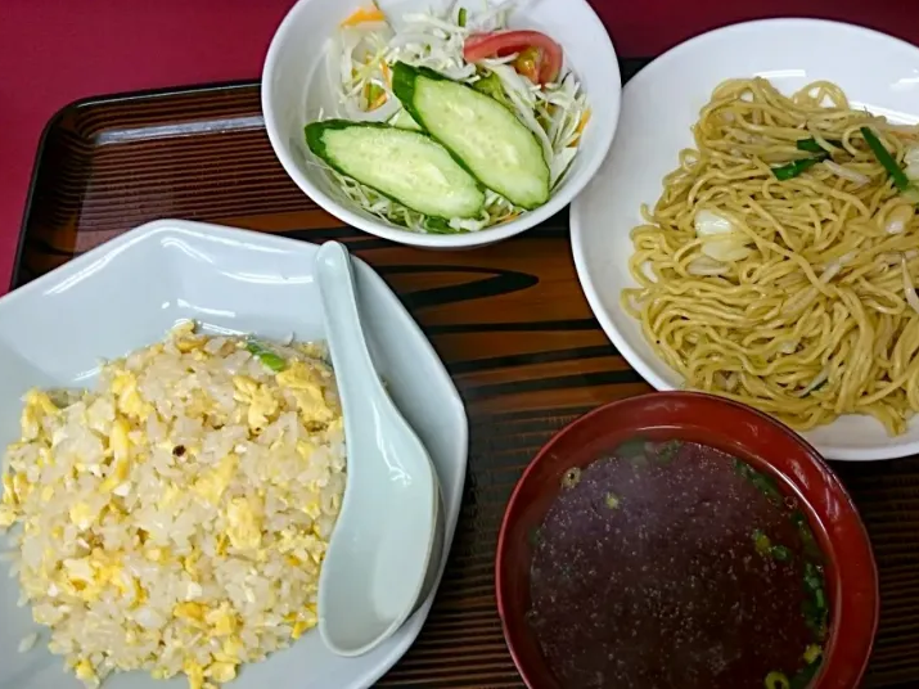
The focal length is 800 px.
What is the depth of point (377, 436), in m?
0.282
